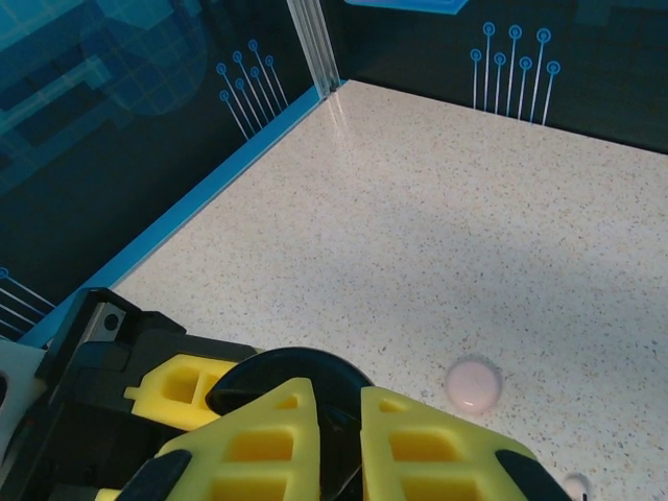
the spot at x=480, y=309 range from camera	17.5 inches
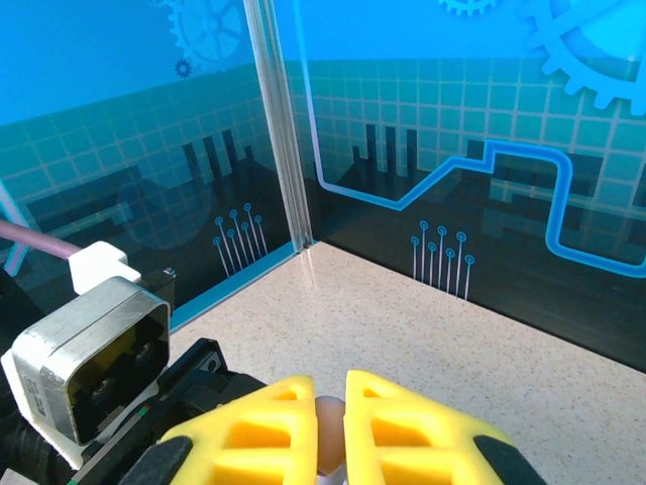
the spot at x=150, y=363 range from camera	6.0 inches
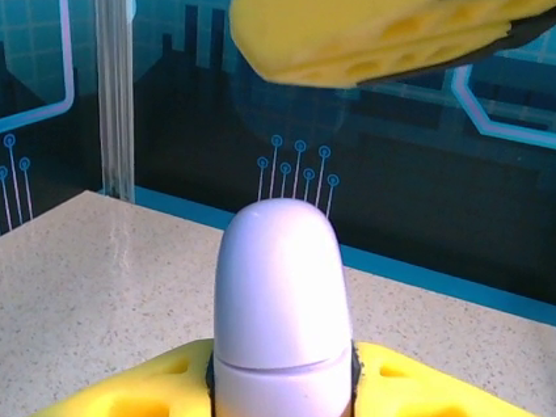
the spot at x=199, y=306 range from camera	23.4 inches
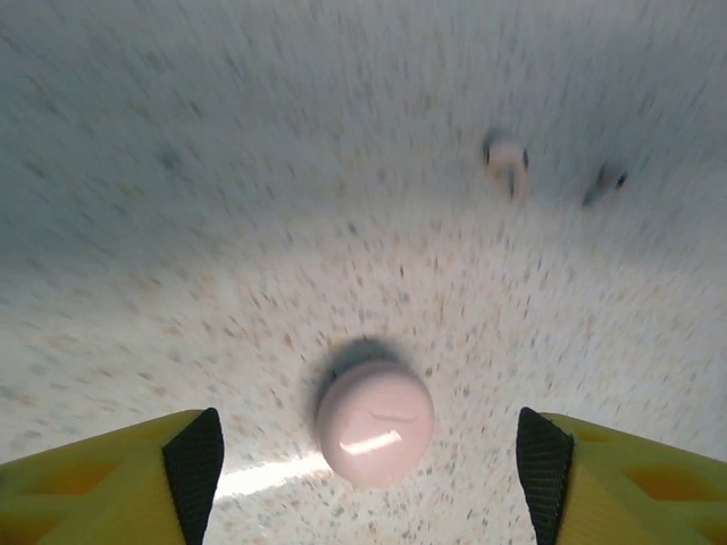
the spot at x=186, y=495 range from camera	3.2 inches
